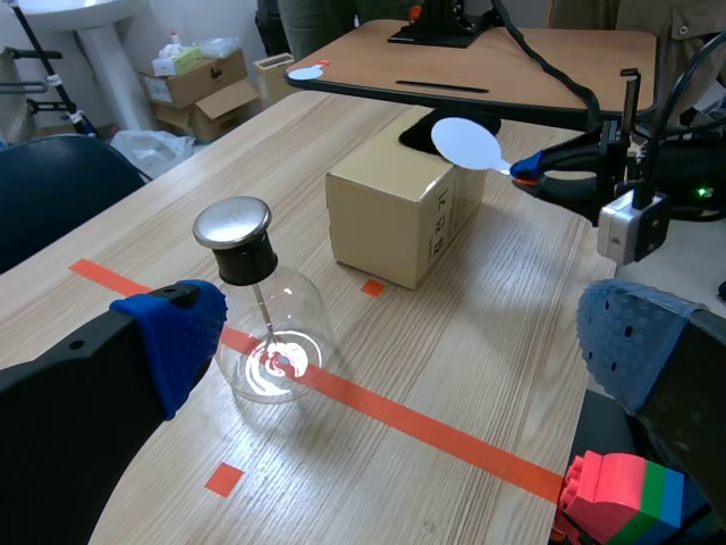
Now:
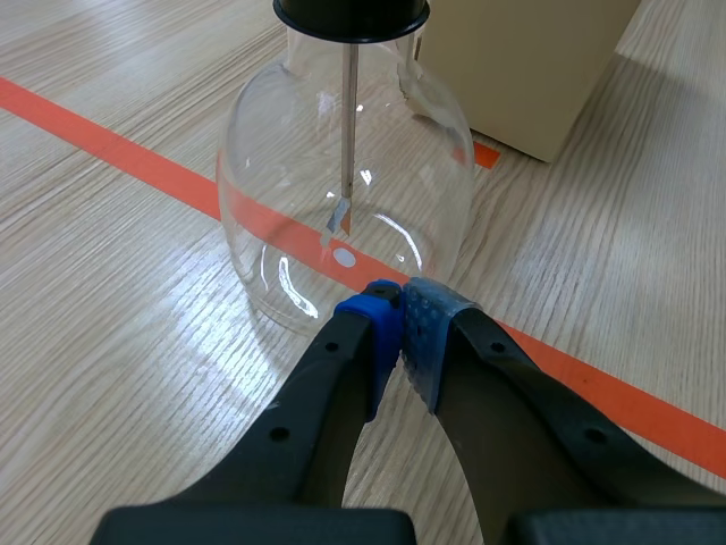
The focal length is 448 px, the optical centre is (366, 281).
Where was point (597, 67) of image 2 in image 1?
[414, 242]
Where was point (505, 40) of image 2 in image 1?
[368, 229]
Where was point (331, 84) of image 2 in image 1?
[242, 297]
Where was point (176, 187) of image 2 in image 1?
hidden
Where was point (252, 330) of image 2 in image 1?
[231, 401]
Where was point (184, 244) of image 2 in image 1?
hidden
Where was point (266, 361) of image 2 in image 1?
[237, 416]
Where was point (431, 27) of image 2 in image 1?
[332, 223]
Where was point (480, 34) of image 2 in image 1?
[356, 227]
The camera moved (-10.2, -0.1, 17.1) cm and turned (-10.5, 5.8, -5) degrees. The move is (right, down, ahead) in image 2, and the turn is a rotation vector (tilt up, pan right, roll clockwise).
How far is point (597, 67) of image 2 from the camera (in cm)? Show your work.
Match in image 1: (414, 242)
Lens distortion: small
Without the rotation = (414, 242) rotated by (10.5, -5.8, 5) degrees = (376, 160)
Disparity in x = 376 - 597 = -221 px
Pixels from centre = 376 - 366 = 10 px
Depth = (focal length × move right - pixels from centre × move ahead) / disparity = (448 × (-10.2) - 10 × 17.1) / (-221) = (-4569.6 - 171) / (-221) = -4740.6 / (-221) = 21.5 cm
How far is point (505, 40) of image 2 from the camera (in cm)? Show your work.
Match in image 1: (368, 229)
Lens distortion: small
Without the rotation = (368, 229) rotated by (10.5, -5.8, 5) degrees = (330, 141)
Disparity in x = 330 - 505 = -175 px
Pixels from centre = 330 - 366 = -36 px
Depth = (focal length × move right - pixels from centre × move ahead) / disparity = (448 × (-10.2) - (-36) × 17.1) / (-175) = (-4569.6 - (-615.6)) / (-175) = -3954 / (-175) = 22.6 cm
